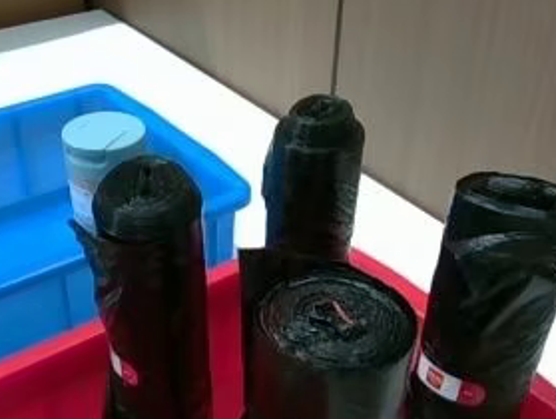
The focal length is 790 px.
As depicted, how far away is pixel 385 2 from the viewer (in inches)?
21.22

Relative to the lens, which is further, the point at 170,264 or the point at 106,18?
the point at 106,18

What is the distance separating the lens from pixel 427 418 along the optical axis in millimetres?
307

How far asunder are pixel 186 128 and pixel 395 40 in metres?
0.198

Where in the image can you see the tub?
(102, 152)

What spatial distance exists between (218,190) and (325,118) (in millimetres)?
152

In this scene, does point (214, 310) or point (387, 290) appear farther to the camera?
point (214, 310)

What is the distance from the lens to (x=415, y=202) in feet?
1.884

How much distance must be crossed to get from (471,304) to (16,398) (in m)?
0.191

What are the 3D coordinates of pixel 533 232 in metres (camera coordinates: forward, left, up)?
(0.263, -0.085, -0.008)

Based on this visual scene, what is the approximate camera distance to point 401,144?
0.568 metres

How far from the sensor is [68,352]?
334mm

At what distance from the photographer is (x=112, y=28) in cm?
82.6

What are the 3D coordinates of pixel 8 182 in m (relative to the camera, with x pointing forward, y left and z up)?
(0.526, 0.181, 0.018)

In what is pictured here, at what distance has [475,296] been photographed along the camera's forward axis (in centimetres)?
27.2

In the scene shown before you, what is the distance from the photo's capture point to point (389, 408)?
0.216m

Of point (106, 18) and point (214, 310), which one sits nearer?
point (214, 310)

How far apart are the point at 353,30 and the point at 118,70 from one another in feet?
0.875
